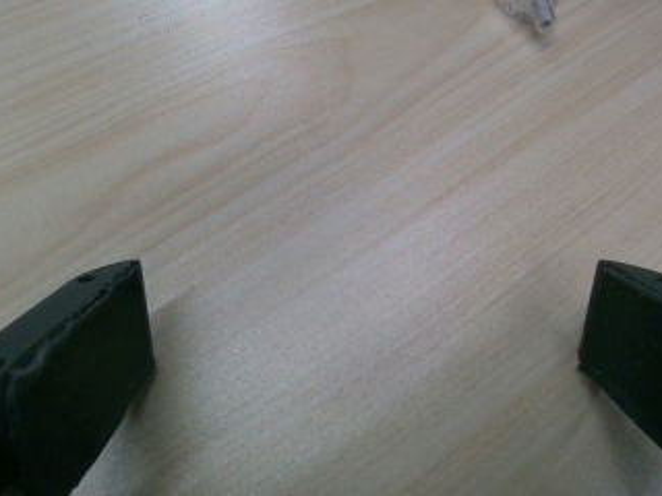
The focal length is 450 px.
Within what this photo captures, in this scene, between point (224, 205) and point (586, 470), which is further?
point (224, 205)

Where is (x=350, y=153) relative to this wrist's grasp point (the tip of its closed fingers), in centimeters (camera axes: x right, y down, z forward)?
(-0.1, -3.4, 1.1)

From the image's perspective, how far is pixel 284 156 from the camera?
0.124 metres

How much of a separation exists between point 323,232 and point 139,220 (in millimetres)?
48

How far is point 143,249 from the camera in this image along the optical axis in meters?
0.111

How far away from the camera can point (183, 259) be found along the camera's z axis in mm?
110

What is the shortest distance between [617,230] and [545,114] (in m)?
0.040

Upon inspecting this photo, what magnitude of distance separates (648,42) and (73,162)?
182 mm

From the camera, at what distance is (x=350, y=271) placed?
0.109 m

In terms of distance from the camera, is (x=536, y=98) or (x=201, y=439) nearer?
(x=201, y=439)

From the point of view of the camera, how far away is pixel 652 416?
72 mm

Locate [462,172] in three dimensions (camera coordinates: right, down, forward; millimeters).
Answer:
(36, -20, 123)

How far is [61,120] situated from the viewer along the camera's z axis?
0.422 feet

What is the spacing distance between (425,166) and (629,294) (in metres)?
0.062

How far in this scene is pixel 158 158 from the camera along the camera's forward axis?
0.123 meters

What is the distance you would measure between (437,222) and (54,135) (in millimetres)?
110

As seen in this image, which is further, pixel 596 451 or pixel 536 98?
pixel 536 98

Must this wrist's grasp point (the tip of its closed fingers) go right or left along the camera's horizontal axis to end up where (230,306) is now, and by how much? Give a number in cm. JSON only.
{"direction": "left", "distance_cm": 3.0}

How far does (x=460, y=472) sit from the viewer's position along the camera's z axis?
0.295 feet

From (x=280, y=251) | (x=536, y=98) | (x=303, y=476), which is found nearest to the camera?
(x=303, y=476)

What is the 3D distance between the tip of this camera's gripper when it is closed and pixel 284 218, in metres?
0.024

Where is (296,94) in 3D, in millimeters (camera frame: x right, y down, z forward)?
(-10, -46, 135)

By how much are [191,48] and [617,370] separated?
0.143m

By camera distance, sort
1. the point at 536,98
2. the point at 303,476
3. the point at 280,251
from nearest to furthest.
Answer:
the point at 303,476 < the point at 280,251 < the point at 536,98

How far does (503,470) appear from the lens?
0.090 meters

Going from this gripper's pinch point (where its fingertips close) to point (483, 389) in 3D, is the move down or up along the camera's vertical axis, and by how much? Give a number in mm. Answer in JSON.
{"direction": "down", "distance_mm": 23}

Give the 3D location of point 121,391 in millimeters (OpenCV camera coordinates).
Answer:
(-35, 24, 74)
